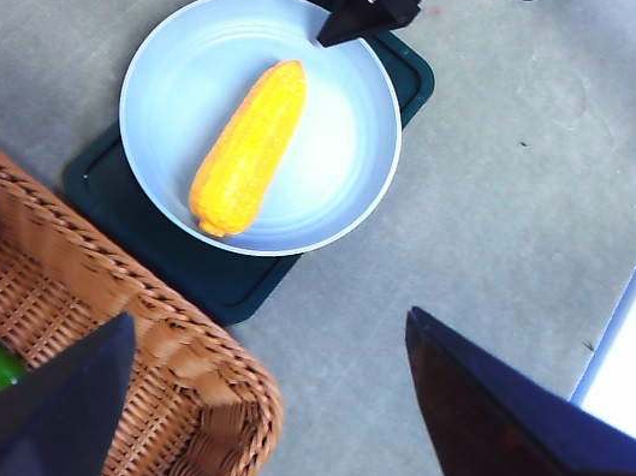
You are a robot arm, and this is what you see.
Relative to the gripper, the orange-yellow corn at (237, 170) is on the left.
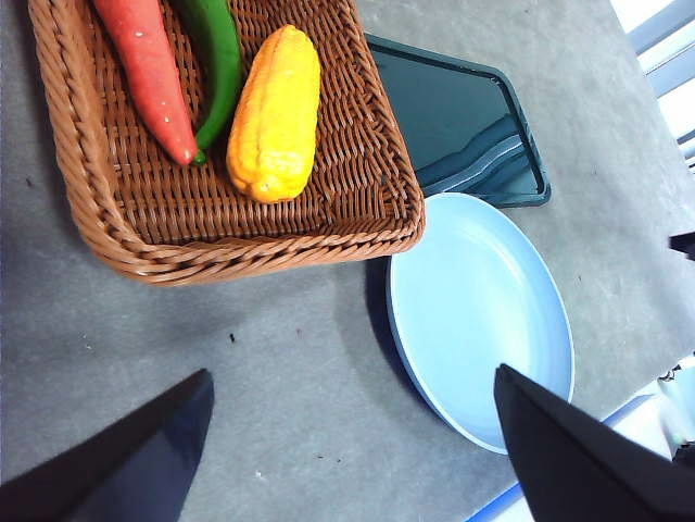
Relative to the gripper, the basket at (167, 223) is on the left.
